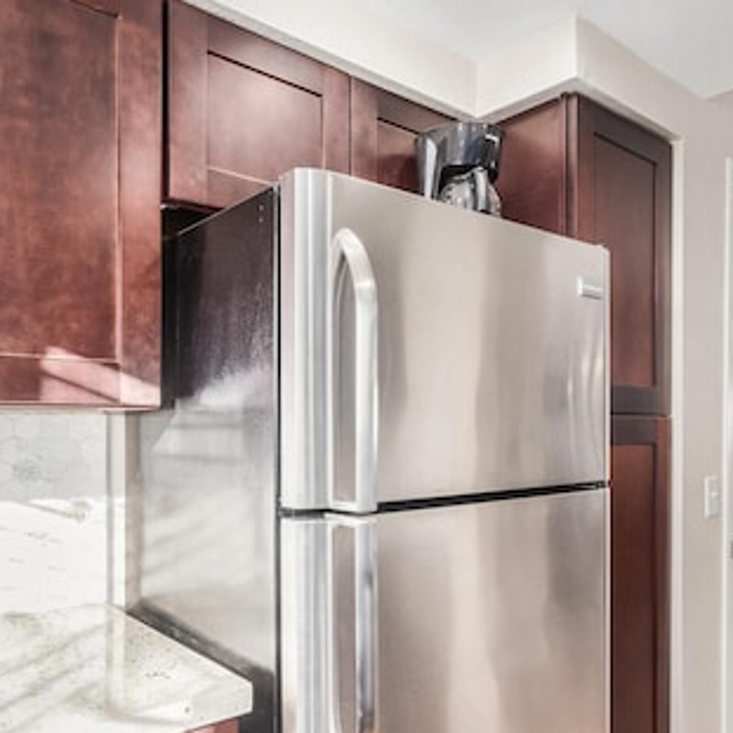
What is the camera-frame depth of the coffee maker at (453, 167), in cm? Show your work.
Opposite edges: (472, 121), (472, 210)
Physical size across the line of sight ≈ 19.8 cm
Size in pixels = 210 − 121 = 89 px
Focal length ≈ 730 px
Depth = focal length × physical size ÷ size in pixels = 730 × 19.8 ÷ 89 = 162.4 cm
